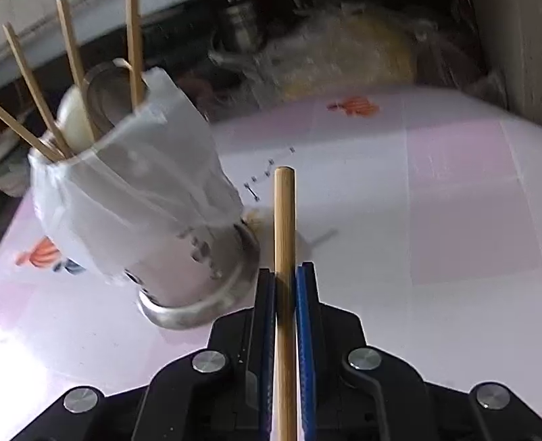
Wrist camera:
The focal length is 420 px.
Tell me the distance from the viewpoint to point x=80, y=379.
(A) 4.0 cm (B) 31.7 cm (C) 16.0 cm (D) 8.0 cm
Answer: B
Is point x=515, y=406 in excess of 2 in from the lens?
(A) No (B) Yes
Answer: B
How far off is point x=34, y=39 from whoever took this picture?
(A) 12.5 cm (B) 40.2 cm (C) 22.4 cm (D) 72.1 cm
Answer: B
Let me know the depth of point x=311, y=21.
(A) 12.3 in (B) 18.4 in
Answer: B
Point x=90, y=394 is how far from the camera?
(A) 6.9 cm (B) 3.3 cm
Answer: A
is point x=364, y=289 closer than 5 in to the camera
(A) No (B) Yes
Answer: A
